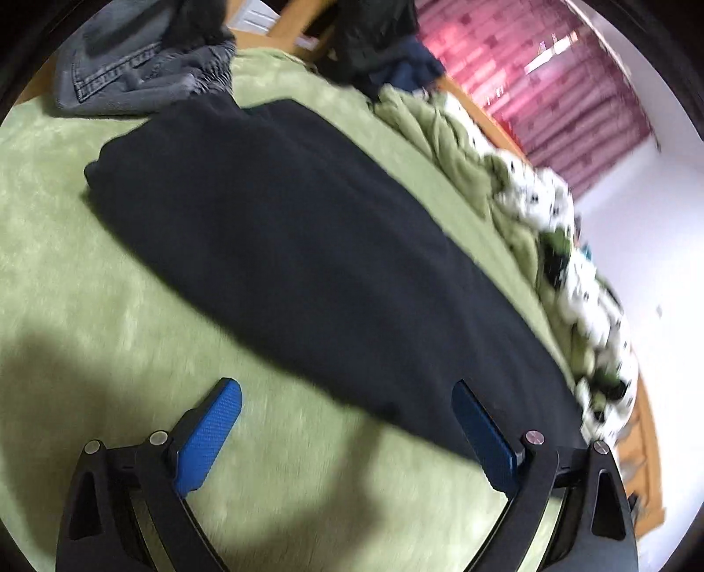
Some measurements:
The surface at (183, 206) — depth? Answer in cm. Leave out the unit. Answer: 10
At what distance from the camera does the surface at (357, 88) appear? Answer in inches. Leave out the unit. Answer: 25
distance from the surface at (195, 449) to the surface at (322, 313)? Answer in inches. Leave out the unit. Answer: 3
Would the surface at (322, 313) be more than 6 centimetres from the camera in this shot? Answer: Yep.
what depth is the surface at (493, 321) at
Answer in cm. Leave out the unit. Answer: 31
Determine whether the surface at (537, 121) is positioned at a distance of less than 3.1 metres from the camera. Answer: Yep.
